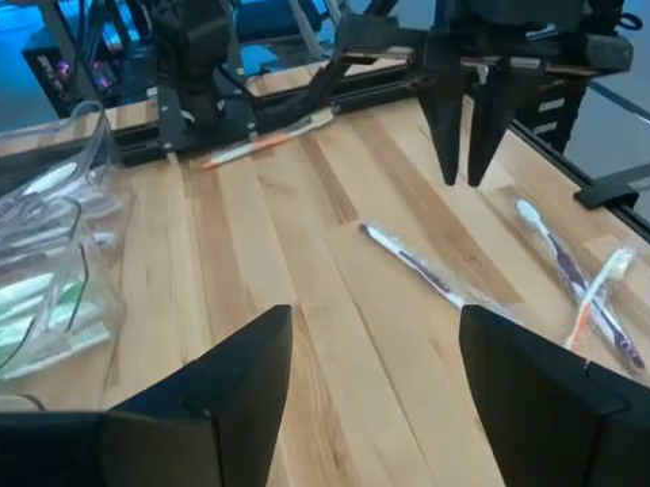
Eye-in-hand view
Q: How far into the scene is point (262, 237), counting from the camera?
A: I'd say 17.9 inches.
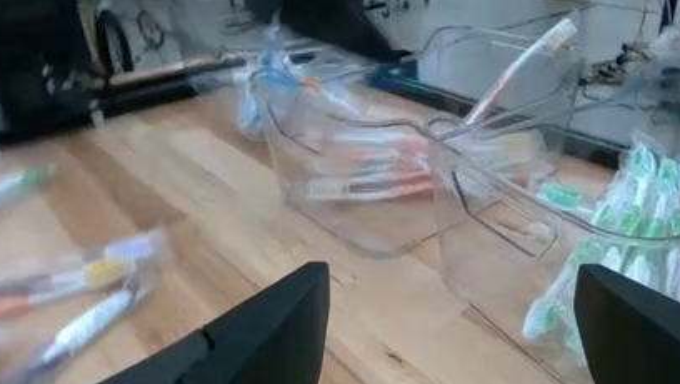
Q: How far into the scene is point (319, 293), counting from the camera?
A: I'd say 3.8 inches.
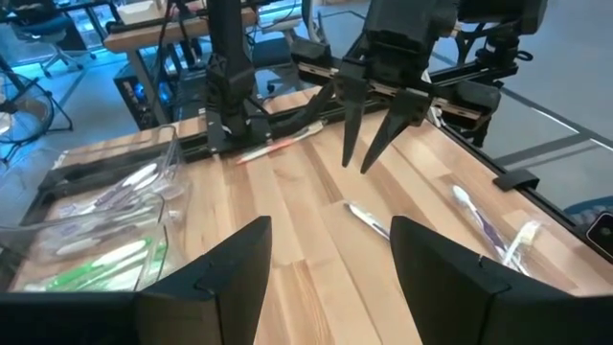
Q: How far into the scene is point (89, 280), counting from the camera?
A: I'd say 14.3 inches.
